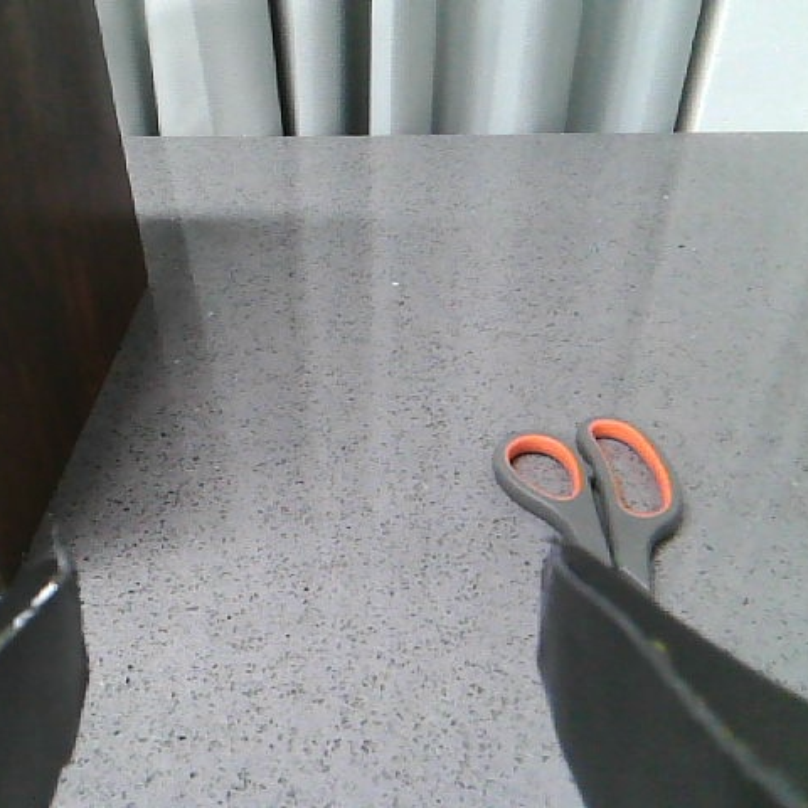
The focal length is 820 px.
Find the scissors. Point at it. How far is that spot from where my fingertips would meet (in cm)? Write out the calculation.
Where the fingertips would meet: pixel (316, 610), depth ~ 11.7 cm
Scissors: pixel (595, 517), depth ~ 34.7 cm
Forward = object depth - fingertip depth = 34.7 - 11.7 = 23.0 cm
Right of the fingertips ~ 11.8 cm
Down from the fingertips ~ 2.3 cm
Straight-line distance = sqrt(forward**2 + right**2 + down**2) = sqrt(23.0**2 + 11.8**2 + 2.3**2) = 26.0 cm
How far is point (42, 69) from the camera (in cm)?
36.1
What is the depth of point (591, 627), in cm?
9.6
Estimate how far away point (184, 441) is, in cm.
41.1
